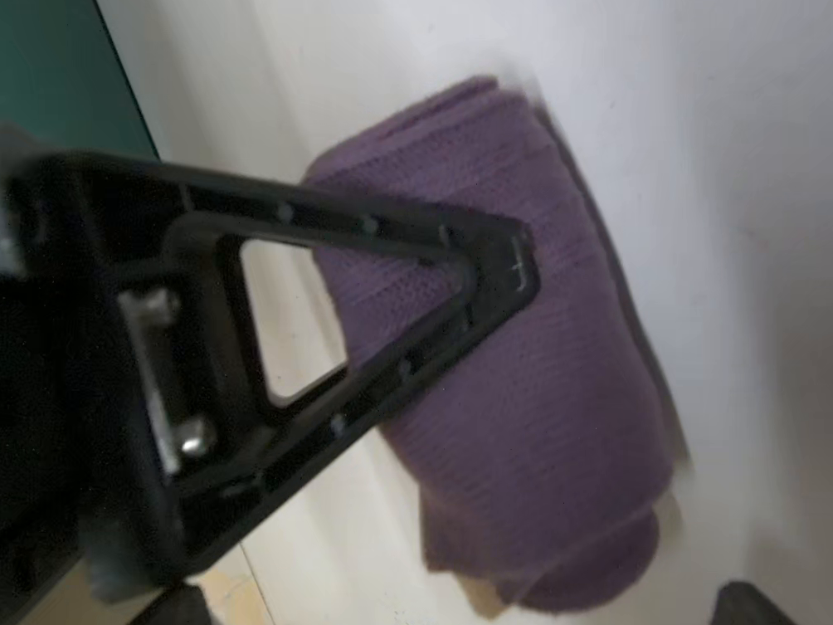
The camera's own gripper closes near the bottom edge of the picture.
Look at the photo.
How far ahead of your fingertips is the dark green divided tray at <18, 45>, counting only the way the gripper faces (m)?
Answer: Approx. 0.288 metres.
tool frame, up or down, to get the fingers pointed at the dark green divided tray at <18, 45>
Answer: You'd move up.
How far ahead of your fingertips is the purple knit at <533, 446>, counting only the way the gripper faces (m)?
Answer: Approx. 0.024 metres.
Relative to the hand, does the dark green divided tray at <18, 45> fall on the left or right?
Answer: Left, that's it.
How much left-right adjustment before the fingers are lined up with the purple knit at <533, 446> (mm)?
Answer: Roughly 15 millimetres to the right.
